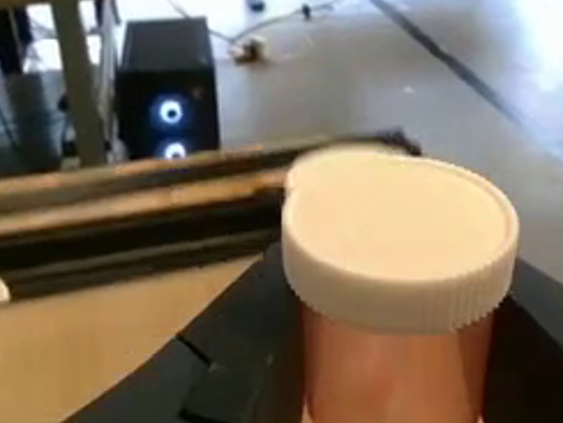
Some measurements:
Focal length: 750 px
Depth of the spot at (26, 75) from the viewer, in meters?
2.773 meters
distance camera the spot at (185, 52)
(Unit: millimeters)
1893 millimeters
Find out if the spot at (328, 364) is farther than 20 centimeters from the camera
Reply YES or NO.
NO
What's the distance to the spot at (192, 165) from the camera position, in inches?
23.4 inches
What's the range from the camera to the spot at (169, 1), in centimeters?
387.8 centimeters
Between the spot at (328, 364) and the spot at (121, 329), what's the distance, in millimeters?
125 millimeters
